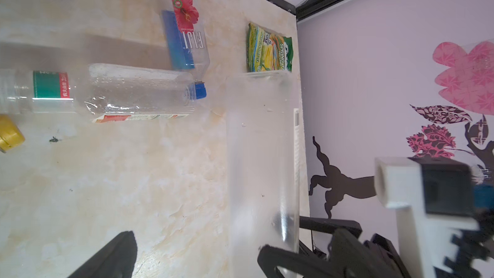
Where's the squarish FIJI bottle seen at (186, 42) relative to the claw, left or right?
left
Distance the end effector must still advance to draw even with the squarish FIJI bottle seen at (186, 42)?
26.7 cm
